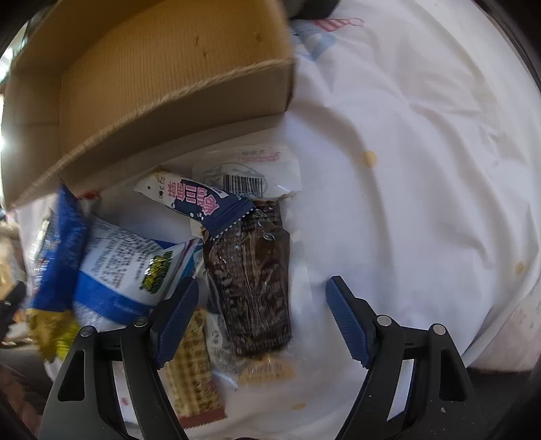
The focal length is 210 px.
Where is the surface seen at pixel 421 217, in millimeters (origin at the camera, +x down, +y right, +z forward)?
(-6, 109, 112)

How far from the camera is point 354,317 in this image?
7.3 cm

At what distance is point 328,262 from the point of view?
4.94 inches

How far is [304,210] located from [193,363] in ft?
0.409

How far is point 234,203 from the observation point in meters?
0.113

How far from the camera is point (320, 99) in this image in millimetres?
132

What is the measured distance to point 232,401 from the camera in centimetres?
11.9

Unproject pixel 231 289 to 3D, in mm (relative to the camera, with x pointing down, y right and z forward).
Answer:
(35, -17, 111)

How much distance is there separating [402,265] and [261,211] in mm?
100

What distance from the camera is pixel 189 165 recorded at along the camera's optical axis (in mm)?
143

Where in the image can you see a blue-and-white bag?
[125,271]

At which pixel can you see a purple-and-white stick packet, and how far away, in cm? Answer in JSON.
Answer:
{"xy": [203, 199], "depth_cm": 11.5}

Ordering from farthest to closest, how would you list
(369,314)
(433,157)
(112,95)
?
(112,95), (433,157), (369,314)

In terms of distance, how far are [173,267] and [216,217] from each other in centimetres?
4.1

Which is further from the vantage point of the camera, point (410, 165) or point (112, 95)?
point (112, 95)

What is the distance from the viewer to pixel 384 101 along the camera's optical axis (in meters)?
0.123

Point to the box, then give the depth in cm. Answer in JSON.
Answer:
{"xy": [151, 78], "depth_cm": 13.7}

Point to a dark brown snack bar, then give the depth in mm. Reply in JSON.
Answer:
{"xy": [251, 277], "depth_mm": 112}

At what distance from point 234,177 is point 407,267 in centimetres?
13.2

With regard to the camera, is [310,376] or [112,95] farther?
[112,95]

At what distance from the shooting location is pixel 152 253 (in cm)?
11.7
